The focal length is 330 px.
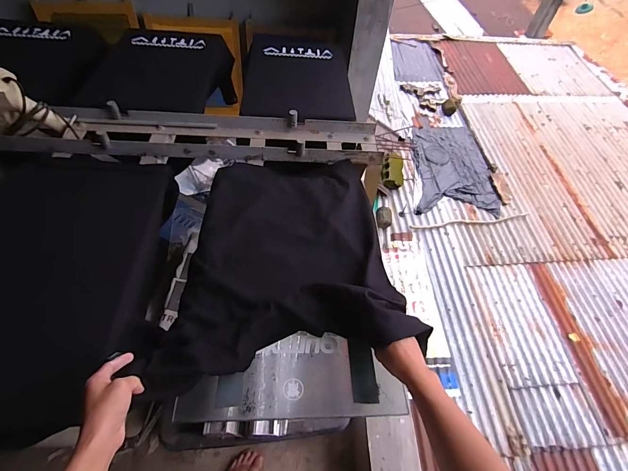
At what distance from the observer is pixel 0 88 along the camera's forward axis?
0.859 meters

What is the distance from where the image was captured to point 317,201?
2.942 feet

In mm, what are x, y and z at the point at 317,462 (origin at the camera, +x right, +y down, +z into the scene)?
(13, 932, 1352)

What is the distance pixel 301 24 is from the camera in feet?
7.279

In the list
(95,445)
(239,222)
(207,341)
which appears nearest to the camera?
(95,445)

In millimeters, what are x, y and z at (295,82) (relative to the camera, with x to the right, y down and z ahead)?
(-74, -624, 1343)

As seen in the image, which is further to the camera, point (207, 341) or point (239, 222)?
point (239, 222)

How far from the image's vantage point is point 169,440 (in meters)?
1.012

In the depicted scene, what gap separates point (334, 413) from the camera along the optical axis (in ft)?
3.523

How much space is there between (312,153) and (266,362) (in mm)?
673

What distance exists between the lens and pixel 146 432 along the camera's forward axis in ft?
4.428

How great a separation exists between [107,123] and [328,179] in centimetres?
76.7

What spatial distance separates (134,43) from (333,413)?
1743 millimetres

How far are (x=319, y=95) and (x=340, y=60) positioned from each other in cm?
33.8

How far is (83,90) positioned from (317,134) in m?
1.000

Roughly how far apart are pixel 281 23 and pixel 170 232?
1.606 m

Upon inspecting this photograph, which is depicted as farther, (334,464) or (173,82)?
(173,82)

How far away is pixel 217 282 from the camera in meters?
0.713

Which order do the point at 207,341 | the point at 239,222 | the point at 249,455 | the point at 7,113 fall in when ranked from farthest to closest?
the point at 249,455, the point at 7,113, the point at 239,222, the point at 207,341

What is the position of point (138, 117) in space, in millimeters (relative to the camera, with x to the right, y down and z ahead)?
(-576, -389, 1083)

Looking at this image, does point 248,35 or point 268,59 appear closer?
point 268,59

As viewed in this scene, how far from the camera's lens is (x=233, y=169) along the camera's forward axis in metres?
0.972

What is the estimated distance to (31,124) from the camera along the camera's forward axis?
3.176 feet
